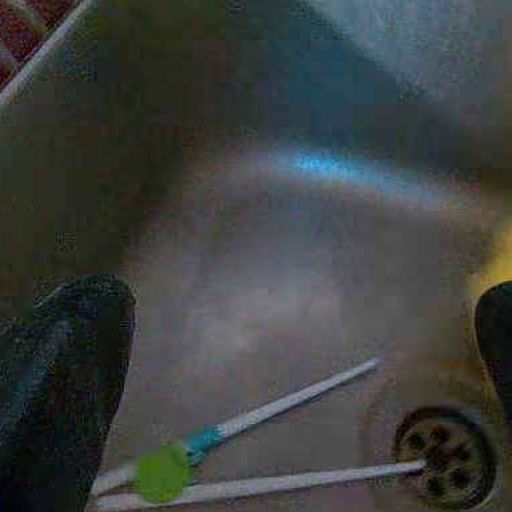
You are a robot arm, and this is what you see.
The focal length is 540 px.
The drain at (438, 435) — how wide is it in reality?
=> approximately 4.8 cm
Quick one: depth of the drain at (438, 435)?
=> approximately 26.3 cm
